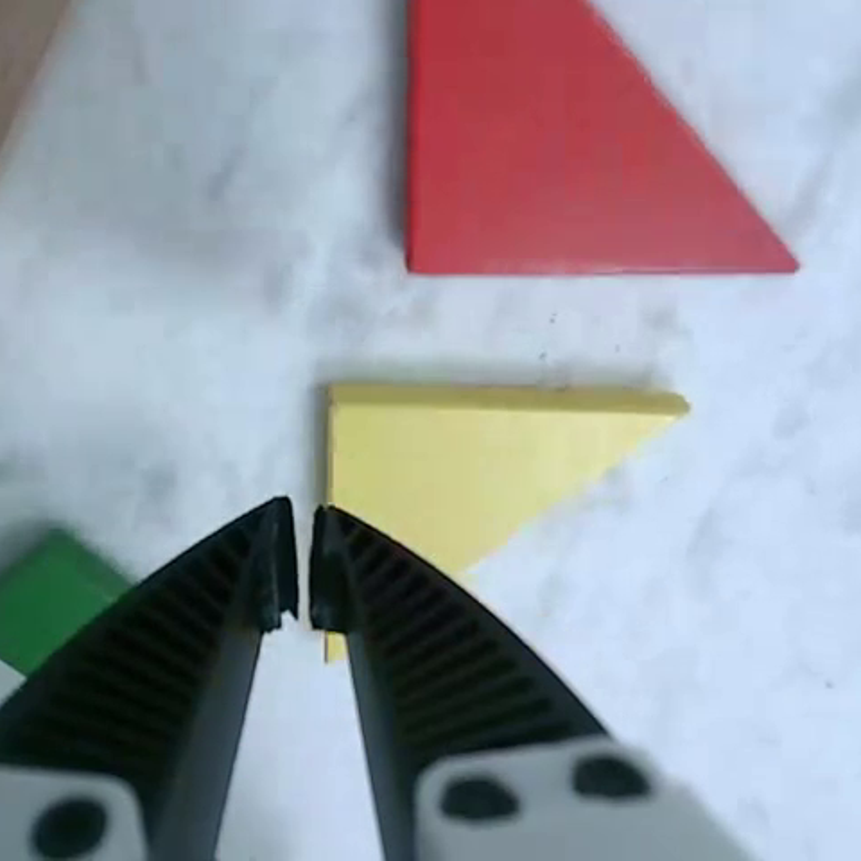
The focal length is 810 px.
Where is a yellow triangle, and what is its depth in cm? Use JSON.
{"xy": [472, 478], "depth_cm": 15.6}
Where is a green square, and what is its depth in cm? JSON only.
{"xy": [40, 603], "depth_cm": 17.0}
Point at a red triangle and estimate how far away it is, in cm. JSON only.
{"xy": [551, 164], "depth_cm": 13.0}
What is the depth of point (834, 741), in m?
0.197
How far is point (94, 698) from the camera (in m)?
0.089
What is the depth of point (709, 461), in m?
0.164
